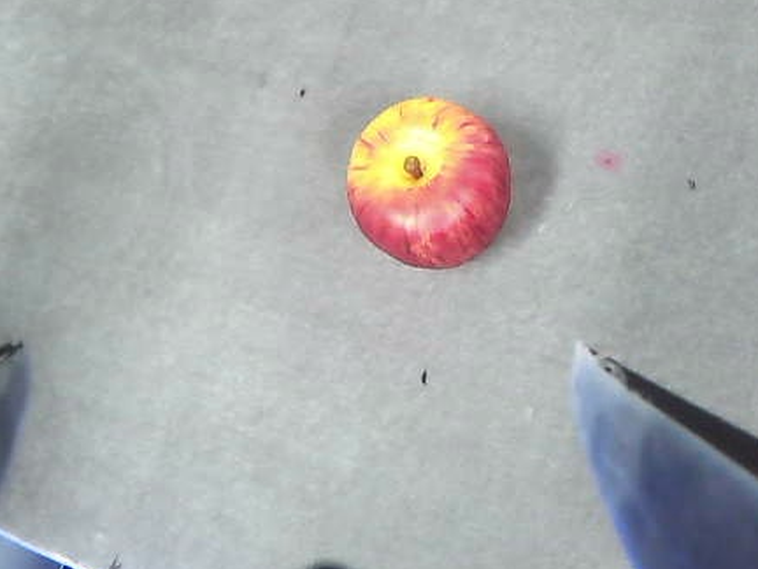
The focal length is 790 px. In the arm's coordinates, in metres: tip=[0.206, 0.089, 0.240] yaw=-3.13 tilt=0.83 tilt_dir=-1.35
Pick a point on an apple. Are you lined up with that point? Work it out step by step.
Apple: at (429, 165)
Where the gripper would land if it went straight down: (432, 497)
Offset right in the picture ≈ 0.010 m
Offset up in the picture ≈ 0.125 m
Picture right, in the arm's axes = (cos(yaw), sin(yaw)) = (cos(-3.13), sin(-3.13)) = (-1.000, -0.012)
Picture up, in the arm's axes = (-sin(yaw), cos(yaw)) = (0.012, -1.000)
Move = offset right × picture right + offset up × picture up = 0.010 × (-1.000, -0.012) + 0.125 × (0.012, -1.000) = (-0.009, -0.125) m
Target = tip + move = (0.206, 0.089) + (-0.009, -0.125) = (0.197, -0.036) m
Length of the move = √((-0.009)² + (-0.125)²) = 0.125 m
Lined up (within 0.02 m)? 0.125 ≥ 0.02, so no
